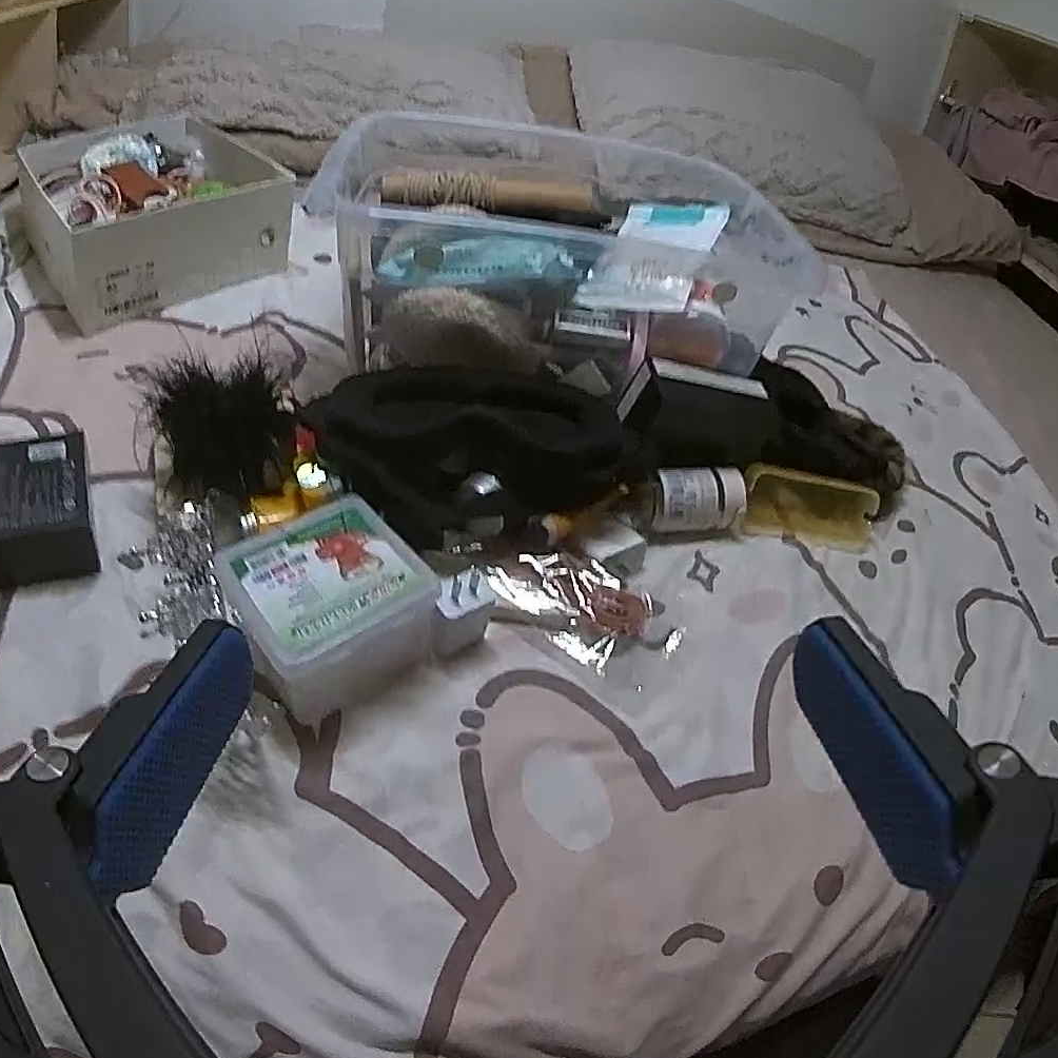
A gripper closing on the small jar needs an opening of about 0.052 meters.
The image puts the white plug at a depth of 0.350 meters.
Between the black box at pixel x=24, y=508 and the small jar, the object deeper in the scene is the small jar.
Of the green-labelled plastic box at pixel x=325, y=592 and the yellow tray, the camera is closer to the green-labelled plastic box.
